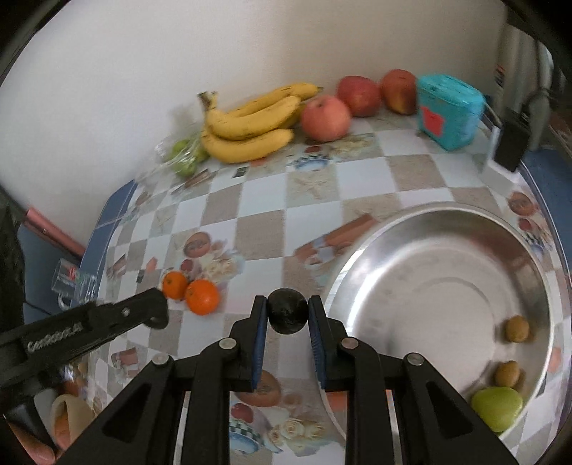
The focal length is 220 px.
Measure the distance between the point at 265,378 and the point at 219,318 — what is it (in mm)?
86

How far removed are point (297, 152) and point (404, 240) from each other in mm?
208

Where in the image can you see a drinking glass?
(75, 283)

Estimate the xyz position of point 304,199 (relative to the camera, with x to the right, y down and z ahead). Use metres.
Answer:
(0.023, -0.057, 0.260)

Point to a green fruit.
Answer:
(497,408)

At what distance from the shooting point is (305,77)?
12.54 inches

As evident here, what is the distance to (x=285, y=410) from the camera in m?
0.160

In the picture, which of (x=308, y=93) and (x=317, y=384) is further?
(x=308, y=93)

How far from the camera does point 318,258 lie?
221 mm

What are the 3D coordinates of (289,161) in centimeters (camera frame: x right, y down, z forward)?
(0.7, -12.3, 30.1)

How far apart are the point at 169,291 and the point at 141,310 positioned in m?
0.133

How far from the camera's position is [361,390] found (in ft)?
0.178

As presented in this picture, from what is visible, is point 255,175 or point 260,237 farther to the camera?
point 255,175

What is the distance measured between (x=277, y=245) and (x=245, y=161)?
17.6 cm

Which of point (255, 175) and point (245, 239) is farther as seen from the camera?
point (255, 175)

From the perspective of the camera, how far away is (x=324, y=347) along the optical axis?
0.079m

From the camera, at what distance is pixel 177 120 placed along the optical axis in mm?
406

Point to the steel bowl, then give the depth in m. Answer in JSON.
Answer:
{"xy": [447, 250], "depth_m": 0.169}

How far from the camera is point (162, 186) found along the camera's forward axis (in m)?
0.433

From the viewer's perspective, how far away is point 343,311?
0.569ft
